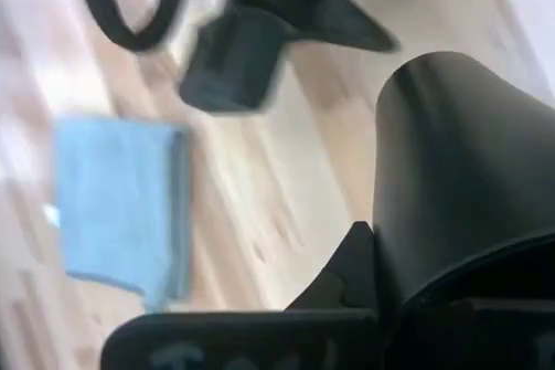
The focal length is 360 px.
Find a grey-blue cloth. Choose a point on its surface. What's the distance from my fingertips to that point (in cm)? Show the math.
Where the fingertips would meet: at (365, 233), depth ≈ 10.9 cm
Grey-blue cloth: at (123, 158), depth ≈ 29.5 cm
Ahead = object depth - fingertip depth = 29.5 - 10.9 = 18.6 cm
Right of the fingertips ≈ -18.3 cm
Down from the fingertips ≈ -3.0 cm
Total distance = √(ahead² + right² + down²) = √(18.6² + (-18.3)² + (-3.0)²) = 26.3 cm
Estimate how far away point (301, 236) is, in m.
0.26
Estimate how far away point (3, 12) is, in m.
0.37
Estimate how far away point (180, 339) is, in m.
0.04
